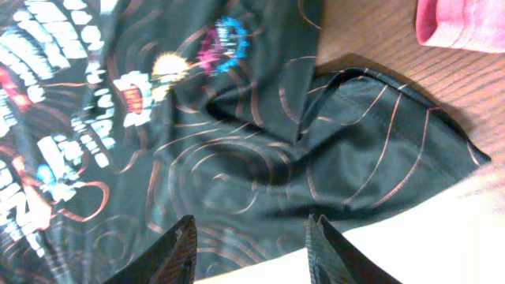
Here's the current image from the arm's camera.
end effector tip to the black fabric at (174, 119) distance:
0.14 metres
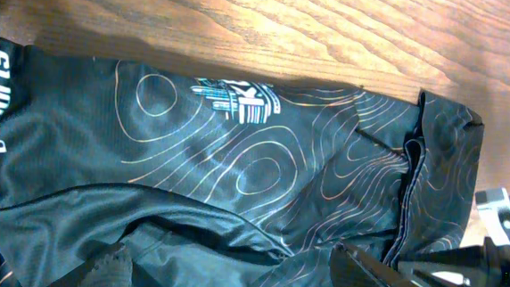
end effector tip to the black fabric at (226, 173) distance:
0.12 metres
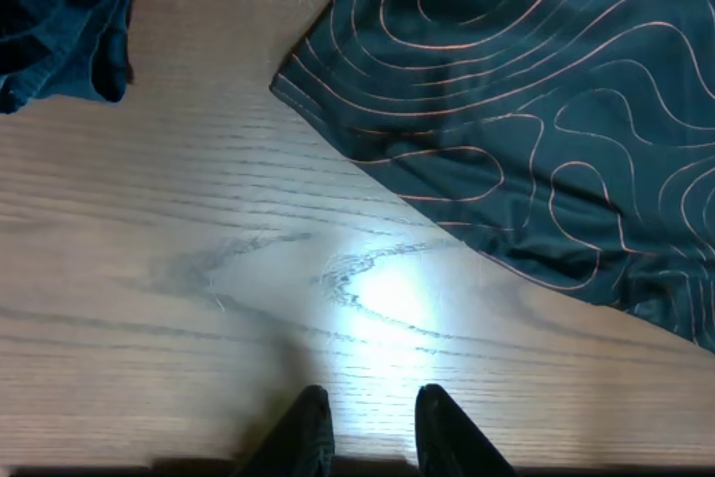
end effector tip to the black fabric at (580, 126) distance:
0.22 metres
